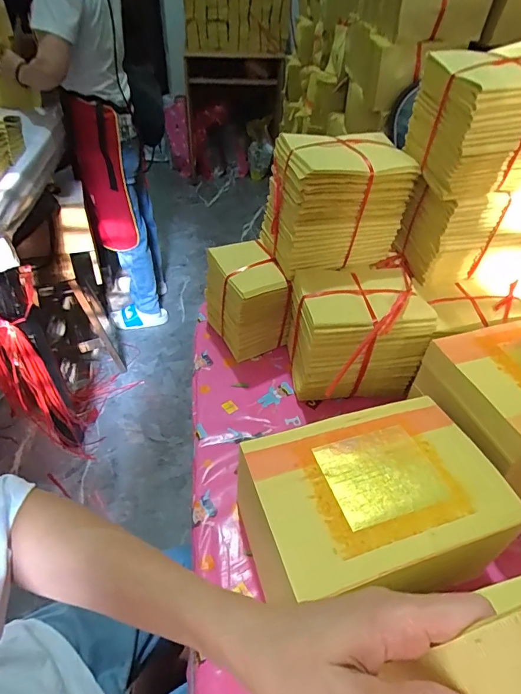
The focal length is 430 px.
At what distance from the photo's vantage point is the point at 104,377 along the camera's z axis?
5.372 ft

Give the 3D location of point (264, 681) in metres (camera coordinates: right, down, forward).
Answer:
(0.002, 0.155, 0.199)

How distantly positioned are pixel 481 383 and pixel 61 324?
1.788 metres

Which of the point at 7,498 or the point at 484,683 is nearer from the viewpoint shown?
the point at 484,683

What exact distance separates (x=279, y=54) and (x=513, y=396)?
235.2 centimetres

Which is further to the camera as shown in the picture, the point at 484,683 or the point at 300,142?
the point at 300,142

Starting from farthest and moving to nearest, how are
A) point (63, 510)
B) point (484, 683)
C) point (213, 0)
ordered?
point (213, 0) → point (63, 510) → point (484, 683)

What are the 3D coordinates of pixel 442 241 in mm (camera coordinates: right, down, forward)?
(242, -141, 571)

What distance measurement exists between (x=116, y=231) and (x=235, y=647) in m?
1.700

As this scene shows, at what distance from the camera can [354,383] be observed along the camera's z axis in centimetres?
61.7

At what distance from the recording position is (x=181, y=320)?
1912 mm

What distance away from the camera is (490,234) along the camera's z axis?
1.899 ft

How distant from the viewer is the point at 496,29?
105.4 cm

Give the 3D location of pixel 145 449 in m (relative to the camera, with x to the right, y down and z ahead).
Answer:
(-0.383, 0.340, 1.428)

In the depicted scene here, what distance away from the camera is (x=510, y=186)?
541 mm

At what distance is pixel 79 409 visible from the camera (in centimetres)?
153.2

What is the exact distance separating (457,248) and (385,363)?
18.4 cm

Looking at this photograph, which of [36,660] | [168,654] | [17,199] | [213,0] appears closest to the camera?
[36,660]

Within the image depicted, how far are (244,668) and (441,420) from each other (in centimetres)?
34.9

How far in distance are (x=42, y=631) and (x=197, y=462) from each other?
0.964 ft

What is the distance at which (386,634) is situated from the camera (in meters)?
0.195

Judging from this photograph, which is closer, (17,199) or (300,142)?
(300,142)

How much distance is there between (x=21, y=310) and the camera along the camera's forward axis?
1.075m
